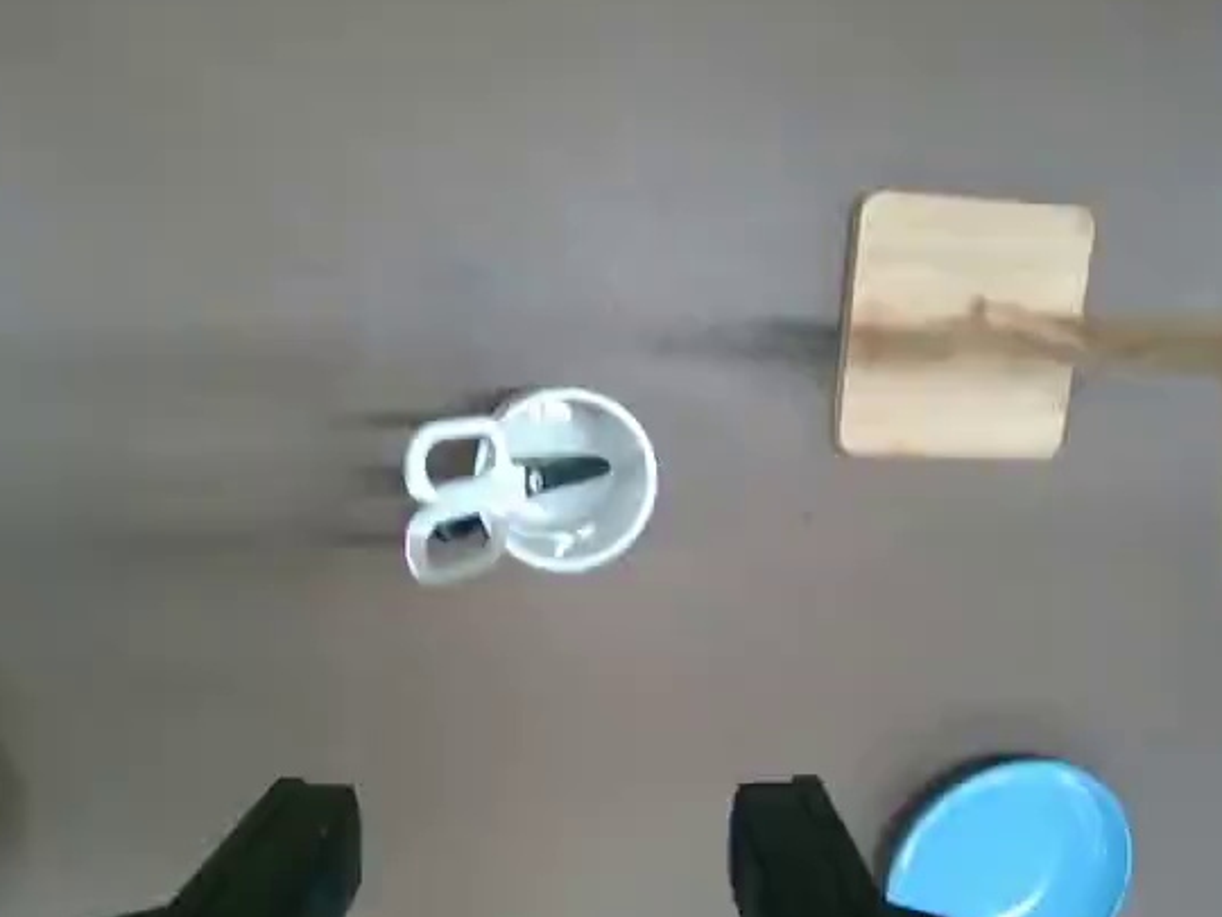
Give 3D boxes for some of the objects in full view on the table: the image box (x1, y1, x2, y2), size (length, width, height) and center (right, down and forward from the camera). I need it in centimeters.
1. white cup: [405, 387, 659, 584], [12.5, 9.2, 13.1], [-4.2, 1.2, 47.4] cm

